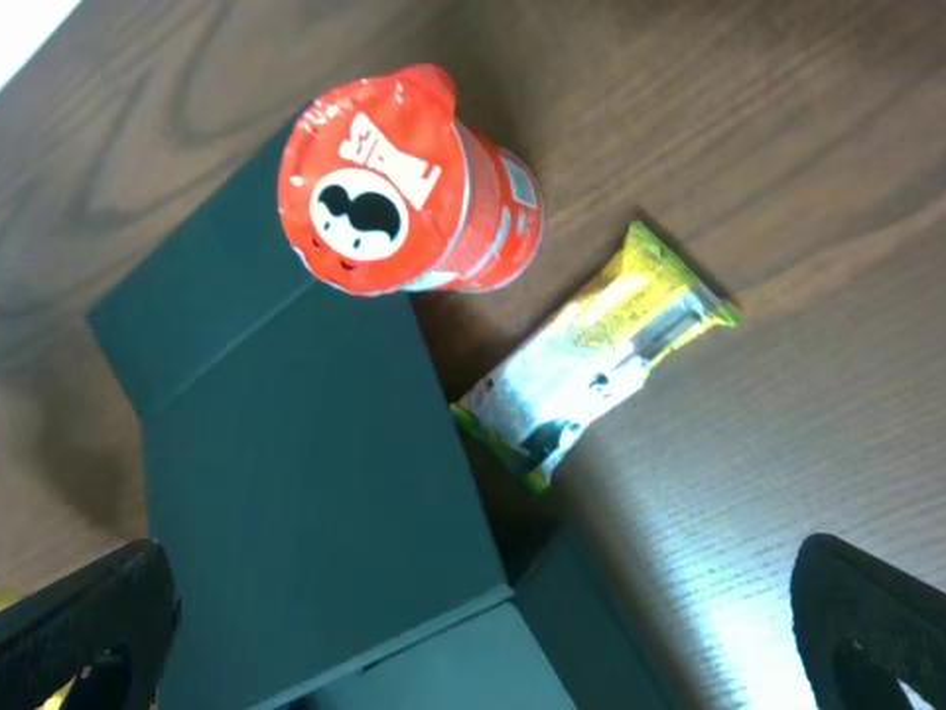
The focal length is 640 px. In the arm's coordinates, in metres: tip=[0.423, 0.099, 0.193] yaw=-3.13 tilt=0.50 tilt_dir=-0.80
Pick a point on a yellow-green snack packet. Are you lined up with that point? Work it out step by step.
Yellow-green snack packet: pixel (647, 306)
Spot straight below the gripper: (635, 400)
Gap right in the image: about 0.006 m
Gap up in the image: about 0.042 m
Image right, in the arm's axes = (cos(yaw), sin(yaw)) = (cos(-3.13), sin(-3.13)) = (-1.000, -0.012)
Image up, in the arm's axes = (-sin(yaw), cos(yaw)) = (0.012, -1.000)
Move = gap right * image right + gap up * image up = 0.006 * (-1.000, -0.012) + 0.042 * (0.012, -1.000) = (-0.005, -0.042) m
Goal = tip + move = (0.423, 0.099) + (-0.005, -0.042) = (0.418, 0.057) m
Distance to move = sqrt((-0.005)^2 + (-0.042)^2) = 0.042 m
Lined up (within 0.02 m)? 0.042 >= 0.02, so no
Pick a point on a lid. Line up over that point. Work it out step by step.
Lid: pixel (371, 174)
Spot straight below the gripper: (635, 400)
Gap right in the image: about -0.076 m
Gap up in the image: about 0.085 m
Image right, in the arm's axes = (cos(yaw), sin(yaw)) = (cos(-3.13), sin(-3.13)) = (-1.000, -0.012)
Image up, in the arm's axes = (-sin(yaw), cos(yaw)) = (0.012, -1.000)
Move = gap right * image right + gap up * image up = -0.076 * (-1.000, -0.012) + 0.085 * (0.012, -1.000) = (0.077, -0.084) m
Goal = tip + move = (0.423, 0.099) + (0.077, -0.084) = (0.500, 0.015) m
Distance to move = sqrt(0.077^2 + (-0.084)^2) = 0.114 m
Lined up before moving (within 0.02 m)? 0.114 >= 0.02, so no
